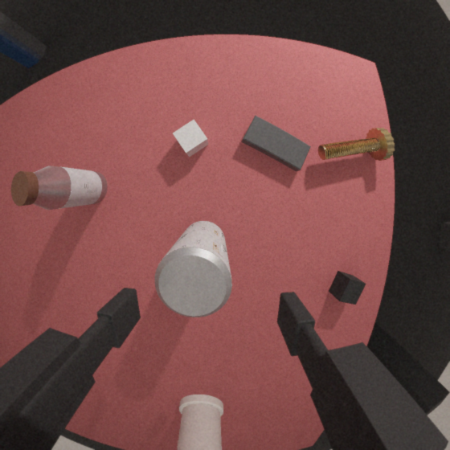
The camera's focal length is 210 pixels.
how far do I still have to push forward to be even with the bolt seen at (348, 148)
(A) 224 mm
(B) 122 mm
(B)
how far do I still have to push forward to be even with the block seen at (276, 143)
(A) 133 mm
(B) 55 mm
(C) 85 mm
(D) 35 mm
(A)
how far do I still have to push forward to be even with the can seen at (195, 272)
18 mm.
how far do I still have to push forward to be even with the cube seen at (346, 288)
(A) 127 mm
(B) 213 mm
(A)
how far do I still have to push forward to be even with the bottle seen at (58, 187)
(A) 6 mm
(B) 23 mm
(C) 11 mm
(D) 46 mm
(D)
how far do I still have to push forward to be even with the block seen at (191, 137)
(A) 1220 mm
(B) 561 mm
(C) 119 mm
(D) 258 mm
(C)
